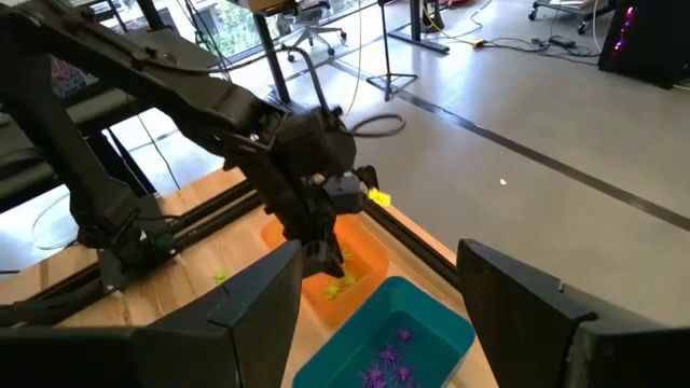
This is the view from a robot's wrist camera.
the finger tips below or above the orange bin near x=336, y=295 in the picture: Above
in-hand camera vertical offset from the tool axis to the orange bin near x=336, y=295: Down 26.6 centimeters
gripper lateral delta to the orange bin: Left 3.3 centimeters
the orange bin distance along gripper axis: 33.3 centimeters
